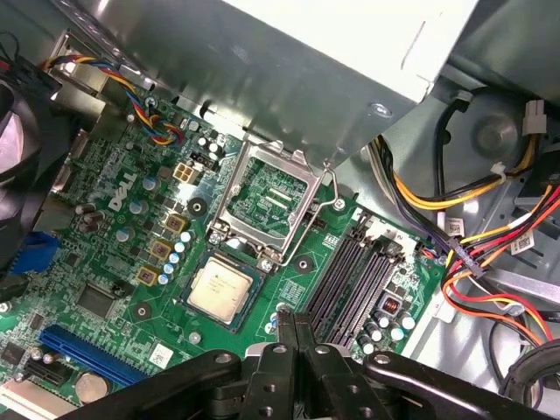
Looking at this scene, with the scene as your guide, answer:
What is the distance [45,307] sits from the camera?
0.220 metres

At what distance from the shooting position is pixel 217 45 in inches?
4.01

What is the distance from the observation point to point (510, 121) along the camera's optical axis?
22.2 centimetres

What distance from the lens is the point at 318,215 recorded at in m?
0.212

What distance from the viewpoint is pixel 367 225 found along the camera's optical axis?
0.213 metres

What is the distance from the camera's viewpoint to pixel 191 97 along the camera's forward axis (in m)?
0.212

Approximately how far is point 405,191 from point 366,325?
86 millimetres

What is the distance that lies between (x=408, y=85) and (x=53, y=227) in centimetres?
21.0

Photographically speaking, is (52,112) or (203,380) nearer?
(203,380)

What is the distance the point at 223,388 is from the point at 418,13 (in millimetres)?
104

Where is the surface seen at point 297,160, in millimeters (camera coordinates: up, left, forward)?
(30, -10, 187)

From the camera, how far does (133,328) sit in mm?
219

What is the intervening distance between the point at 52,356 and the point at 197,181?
0.138 metres

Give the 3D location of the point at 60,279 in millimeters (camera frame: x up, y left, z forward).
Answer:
(-40, 139, 219)

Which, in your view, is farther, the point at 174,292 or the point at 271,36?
the point at 174,292

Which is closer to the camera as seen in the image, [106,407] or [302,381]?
[106,407]

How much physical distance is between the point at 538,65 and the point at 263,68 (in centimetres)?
17.0

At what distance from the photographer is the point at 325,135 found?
136 millimetres

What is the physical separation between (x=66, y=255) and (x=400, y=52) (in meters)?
0.226

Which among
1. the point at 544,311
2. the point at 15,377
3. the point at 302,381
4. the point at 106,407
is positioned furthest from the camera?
the point at 15,377

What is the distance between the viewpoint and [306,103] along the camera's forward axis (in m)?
0.111

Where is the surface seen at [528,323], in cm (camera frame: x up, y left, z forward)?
(-6.1, -14.3, 19.6)

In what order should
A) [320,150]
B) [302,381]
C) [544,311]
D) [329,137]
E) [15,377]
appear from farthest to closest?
[15,377]
[544,311]
[320,150]
[329,137]
[302,381]
